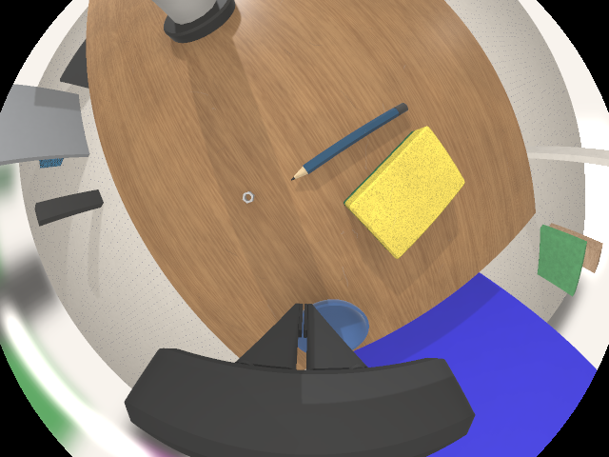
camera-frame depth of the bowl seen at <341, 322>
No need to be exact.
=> About 22 centimeters.
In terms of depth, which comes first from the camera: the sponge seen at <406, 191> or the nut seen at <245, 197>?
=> The sponge.
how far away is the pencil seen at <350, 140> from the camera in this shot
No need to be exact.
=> About 16 centimeters.
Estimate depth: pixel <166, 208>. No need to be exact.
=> About 19 centimeters.
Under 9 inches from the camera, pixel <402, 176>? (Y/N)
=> Y.
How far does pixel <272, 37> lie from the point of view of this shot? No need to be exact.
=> About 14 centimeters.
